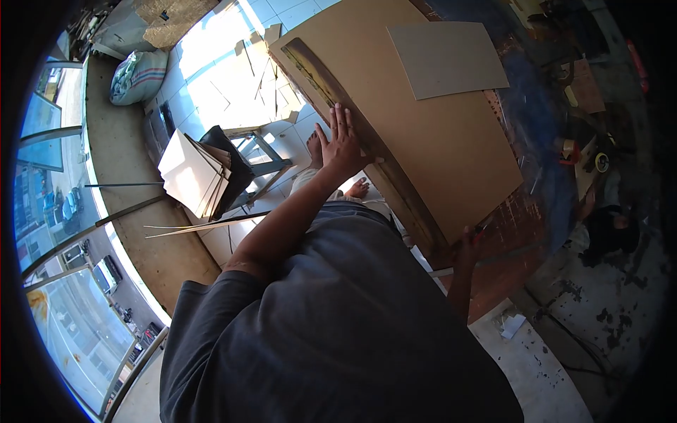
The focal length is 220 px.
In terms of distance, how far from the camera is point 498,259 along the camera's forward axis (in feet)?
2.017

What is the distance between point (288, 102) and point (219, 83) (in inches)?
25.04

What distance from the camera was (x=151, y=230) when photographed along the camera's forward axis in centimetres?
132.6

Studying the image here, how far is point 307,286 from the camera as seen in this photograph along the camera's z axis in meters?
0.225

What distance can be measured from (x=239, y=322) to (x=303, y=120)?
138.5 cm

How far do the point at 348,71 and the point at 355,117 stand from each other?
0.127 m

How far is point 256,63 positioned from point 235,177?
0.951m

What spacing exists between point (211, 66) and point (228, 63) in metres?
0.171

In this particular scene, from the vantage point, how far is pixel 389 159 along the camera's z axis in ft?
1.770

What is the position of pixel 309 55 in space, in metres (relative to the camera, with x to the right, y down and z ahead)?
(-0.096, -0.393, 0.461)

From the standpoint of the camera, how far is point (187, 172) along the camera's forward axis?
0.770 meters

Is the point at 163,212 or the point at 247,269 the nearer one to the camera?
the point at 247,269

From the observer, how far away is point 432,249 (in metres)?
0.603

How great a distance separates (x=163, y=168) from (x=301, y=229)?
928 millimetres

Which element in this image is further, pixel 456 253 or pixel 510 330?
pixel 510 330

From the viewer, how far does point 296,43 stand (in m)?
0.451

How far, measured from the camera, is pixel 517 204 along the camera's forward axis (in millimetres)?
563

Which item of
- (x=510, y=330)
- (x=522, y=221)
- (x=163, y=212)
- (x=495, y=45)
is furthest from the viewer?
(x=163, y=212)

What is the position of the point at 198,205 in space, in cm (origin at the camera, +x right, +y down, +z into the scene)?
(-65.0, -0.2, 79.3)

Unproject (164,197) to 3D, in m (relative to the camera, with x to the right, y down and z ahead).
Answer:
(-1.518, -0.073, 1.332)

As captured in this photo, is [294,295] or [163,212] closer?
[294,295]

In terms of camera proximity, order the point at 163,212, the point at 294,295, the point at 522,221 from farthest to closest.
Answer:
the point at 163,212 > the point at 522,221 > the point at 294,295

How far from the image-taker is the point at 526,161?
520mm
